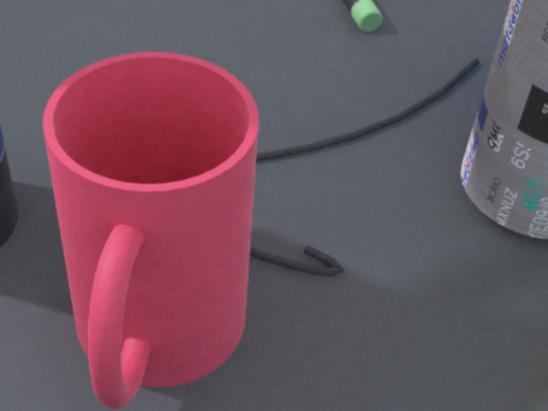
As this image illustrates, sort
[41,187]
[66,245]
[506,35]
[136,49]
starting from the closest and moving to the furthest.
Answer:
[66,245] < [506,35] < [41,187] < [136,49]

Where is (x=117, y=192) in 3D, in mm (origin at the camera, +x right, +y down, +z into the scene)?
(-46, -4, 261)

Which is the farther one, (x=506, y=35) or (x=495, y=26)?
(x=495, y=26)

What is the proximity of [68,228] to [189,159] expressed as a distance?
2.56 inches

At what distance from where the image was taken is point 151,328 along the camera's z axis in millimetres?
309

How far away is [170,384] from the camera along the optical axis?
0.336 meters

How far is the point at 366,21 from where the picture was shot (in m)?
0.502

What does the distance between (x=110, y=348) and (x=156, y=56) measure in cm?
10.5

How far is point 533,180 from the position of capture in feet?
1.228

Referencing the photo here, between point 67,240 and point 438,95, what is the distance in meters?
0.242

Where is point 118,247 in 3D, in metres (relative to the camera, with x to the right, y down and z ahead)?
(-0.046, 0.013, 0.262)

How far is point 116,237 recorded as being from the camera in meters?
0.265

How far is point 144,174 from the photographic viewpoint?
0.344 m

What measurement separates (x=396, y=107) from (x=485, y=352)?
0.155m

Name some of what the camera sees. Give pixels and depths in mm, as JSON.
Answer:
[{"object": "mug", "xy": [162, 223], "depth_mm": 271}]

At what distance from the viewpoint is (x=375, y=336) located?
0.359 meters

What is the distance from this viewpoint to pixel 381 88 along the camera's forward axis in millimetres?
473
